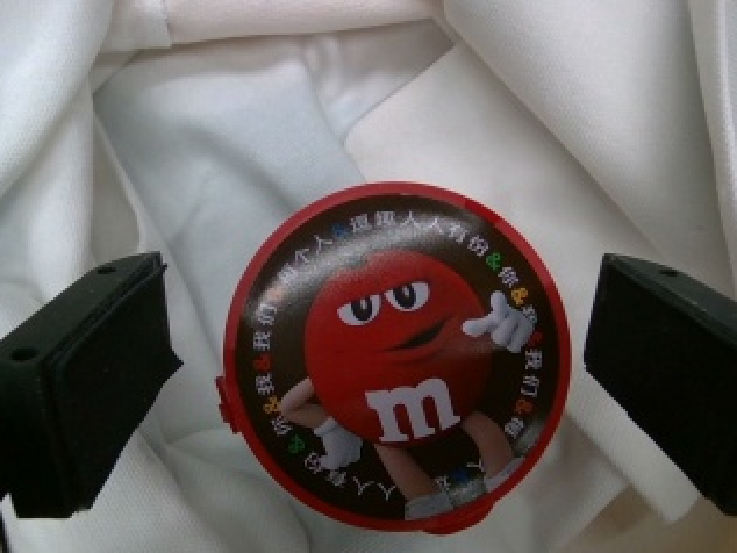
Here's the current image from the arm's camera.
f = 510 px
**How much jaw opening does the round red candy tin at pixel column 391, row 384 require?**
Probably around 6 cm.

